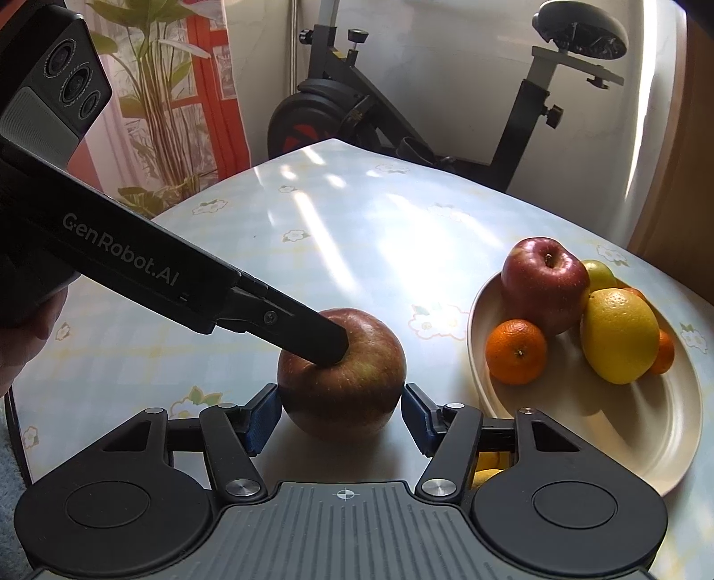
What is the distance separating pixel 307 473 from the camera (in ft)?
0.524

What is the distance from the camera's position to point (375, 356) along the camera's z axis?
12.5 centimetres

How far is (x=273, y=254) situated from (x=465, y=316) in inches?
6.94

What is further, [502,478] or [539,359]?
[539,359]

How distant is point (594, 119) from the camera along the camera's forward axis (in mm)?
612

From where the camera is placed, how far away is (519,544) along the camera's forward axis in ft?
0.126

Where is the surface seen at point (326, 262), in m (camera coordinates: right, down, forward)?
(-0.014, -0.043, 0.286)

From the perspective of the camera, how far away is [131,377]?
20.7 cm

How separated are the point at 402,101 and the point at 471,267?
985 millimetres

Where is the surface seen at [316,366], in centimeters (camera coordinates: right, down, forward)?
(-1.0, 2.0, 12.1)

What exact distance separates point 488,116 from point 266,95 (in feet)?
2.651

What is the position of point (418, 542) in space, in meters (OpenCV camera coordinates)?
(0.012, 0.037, 0.043)

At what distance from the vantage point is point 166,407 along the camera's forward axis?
19.0 centimetres

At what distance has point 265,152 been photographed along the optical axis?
1.172 m

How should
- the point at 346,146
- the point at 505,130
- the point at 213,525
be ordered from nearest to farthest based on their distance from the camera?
the point at 213,525
the point at 346,146
the point at 505,130

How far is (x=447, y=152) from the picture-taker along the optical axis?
99.2 cm

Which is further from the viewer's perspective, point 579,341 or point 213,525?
point 579,341

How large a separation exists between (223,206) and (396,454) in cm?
34.5

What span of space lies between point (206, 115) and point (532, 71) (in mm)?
741

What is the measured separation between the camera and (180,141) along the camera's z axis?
2.065ft

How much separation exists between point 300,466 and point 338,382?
7.5 cm

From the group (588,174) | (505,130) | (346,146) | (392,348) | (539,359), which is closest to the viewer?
(392,348)

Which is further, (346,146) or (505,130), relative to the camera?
(505,130)
